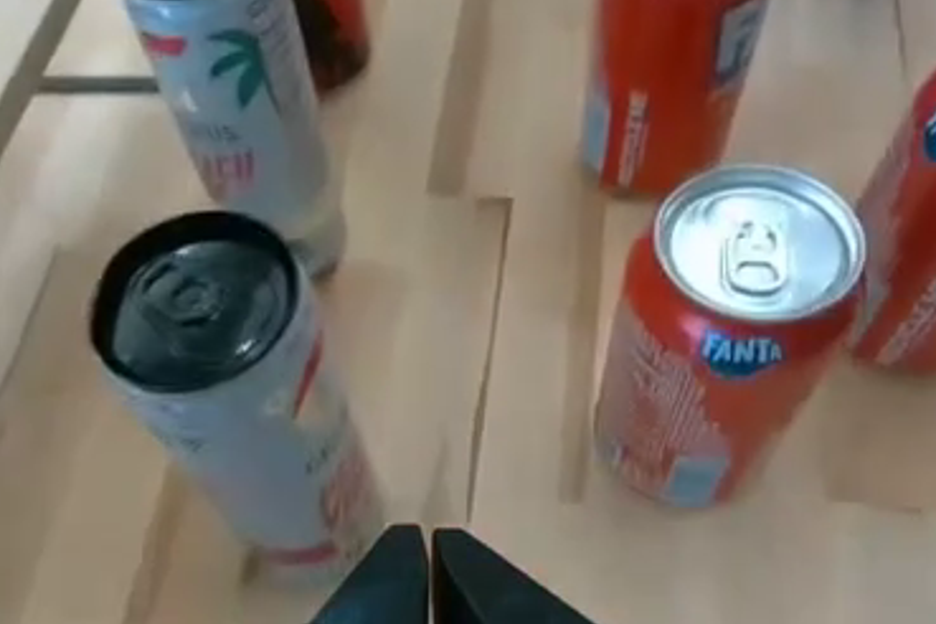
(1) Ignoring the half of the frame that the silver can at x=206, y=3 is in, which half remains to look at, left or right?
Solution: right
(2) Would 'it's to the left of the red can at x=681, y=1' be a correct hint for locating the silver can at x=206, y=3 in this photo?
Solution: yes
